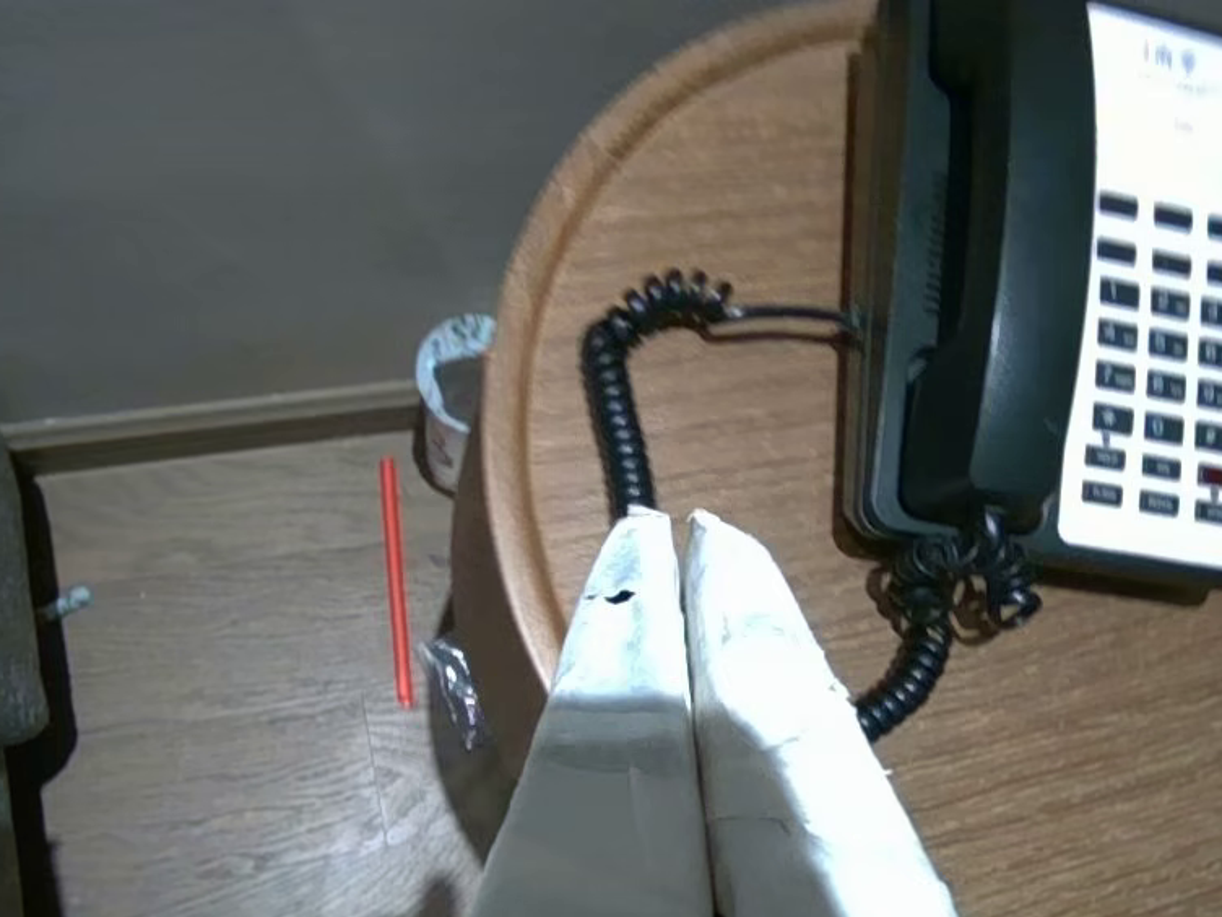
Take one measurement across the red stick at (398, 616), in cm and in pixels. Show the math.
Real size ≈ 23.9 cm
Edges: (387, 457), (405, 707)
Size in pixels = √((405 − 387)² + (707 − 457)²) = 251 px
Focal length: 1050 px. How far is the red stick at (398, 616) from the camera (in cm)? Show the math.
Distance = focal length × real size ÷ size in pixels = 1050 × 23.9 ÷ 251 = 100.0 cm
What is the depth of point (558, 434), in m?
0.363
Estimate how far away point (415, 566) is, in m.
0.984
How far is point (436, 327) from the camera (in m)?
0.848
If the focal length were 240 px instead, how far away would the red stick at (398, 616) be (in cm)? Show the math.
Distance = focal length × real size ÷ size in pixels = 240 × 23.9 ÷ 251 = 22.9 cm
